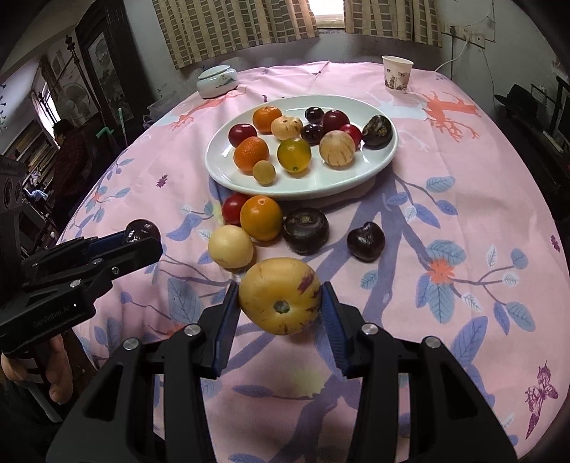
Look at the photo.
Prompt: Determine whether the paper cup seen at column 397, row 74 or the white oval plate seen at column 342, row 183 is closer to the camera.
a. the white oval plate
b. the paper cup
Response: a

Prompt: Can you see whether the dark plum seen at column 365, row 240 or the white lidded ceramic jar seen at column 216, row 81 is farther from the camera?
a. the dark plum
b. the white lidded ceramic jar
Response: b

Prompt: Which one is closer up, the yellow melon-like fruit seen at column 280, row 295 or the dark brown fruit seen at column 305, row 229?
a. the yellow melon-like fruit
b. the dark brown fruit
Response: a

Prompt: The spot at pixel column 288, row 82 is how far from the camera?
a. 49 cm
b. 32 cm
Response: a

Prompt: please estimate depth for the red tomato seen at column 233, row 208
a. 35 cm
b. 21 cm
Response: b

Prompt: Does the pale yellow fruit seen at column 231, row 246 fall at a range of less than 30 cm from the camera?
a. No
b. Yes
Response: b

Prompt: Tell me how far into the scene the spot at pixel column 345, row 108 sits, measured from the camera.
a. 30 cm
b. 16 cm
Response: a

